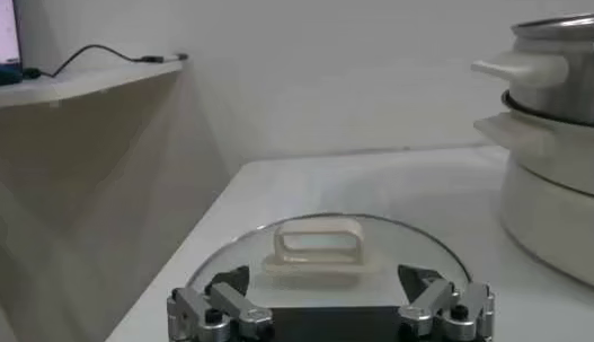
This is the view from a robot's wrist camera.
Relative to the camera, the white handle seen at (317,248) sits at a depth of 365 mm.
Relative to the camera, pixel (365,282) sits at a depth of 366 mm.
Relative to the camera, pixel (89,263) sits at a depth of 928 mm.
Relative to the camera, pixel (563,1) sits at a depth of 591 mm.
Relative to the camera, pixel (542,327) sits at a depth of 287 mm.
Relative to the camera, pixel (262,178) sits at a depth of 666 mm.
